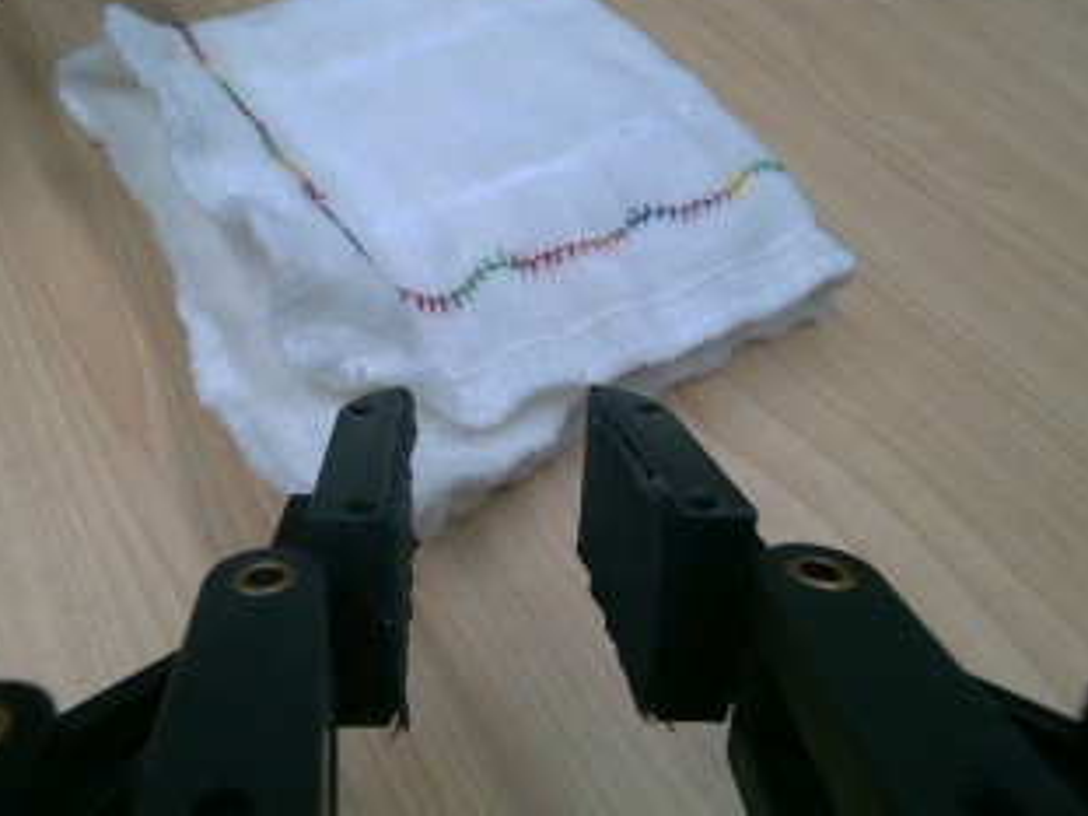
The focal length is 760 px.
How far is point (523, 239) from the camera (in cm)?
16.1
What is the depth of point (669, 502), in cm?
7.3
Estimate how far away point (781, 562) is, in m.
0.07
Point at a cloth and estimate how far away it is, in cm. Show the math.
Pixel: (481, 218)
Opposite edges: (186, 318), (658, 51)
Size in pixels = √((658 − 186)² + (318 − 51)²) = 542 px
Real size ≈ 12.8 cm
Depth = focal length × real size / size in pixels = 760 × 12.8 / 542 = 17.9 cm
